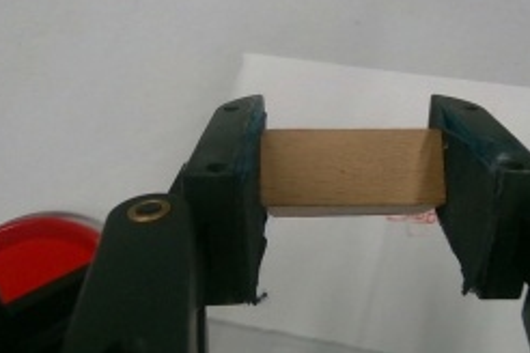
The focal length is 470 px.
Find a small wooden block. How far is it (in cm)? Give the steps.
Position in the image: (335, 171)
Edge pixels: (353, 130), (353, 214)
Size in the image = 214 - 130 = 84 px
True size: about 1.8 cm
Distance = focal length * true size / size in the image = 470 * 1.8 / 84 = 10.1 cm
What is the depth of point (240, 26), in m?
0.195
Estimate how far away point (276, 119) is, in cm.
17.9
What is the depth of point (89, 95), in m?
0.191
